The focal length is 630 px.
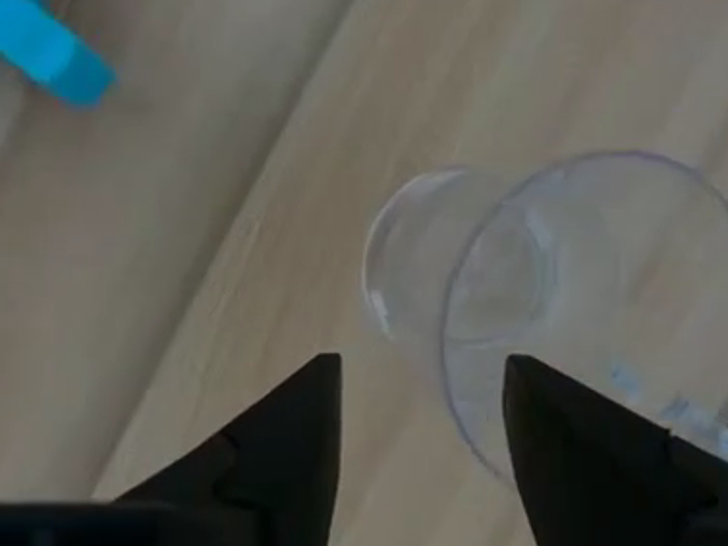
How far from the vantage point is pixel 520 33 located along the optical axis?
19.8 centimetres

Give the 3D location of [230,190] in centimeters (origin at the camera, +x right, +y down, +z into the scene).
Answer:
(-4.9, -3.0, 23.0)

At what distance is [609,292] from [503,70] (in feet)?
0.28

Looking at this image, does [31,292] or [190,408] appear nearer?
[190,408]

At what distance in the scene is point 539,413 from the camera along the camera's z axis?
87 mm

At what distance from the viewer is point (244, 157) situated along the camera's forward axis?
22.9cm

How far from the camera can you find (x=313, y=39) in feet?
0.74

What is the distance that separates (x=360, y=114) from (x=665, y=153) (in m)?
0.11

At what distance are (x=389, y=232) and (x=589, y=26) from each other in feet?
0.31

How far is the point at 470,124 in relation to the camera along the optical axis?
0.655 ft

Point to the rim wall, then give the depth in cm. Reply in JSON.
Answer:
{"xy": [464, 381], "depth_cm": 21.6}

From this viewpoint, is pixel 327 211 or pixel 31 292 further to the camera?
pixel 31 292

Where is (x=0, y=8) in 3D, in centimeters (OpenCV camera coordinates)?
(-8.0, -5.8, 13.7)

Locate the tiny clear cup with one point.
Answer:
[593,257]

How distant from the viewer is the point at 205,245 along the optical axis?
23.1cm

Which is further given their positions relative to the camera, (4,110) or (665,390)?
(665,390)

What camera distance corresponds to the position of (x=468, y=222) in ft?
0.67

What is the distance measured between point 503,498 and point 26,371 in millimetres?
181

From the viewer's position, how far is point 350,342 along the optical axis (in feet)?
0.67
